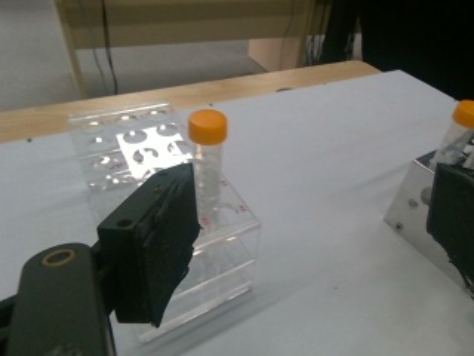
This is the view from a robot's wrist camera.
Query: What's the distance from my viewpoint to the orange cap @ (206,120)? Use inches. A rough figure will do.
Result: Roughly 7 in from the viewpoint.
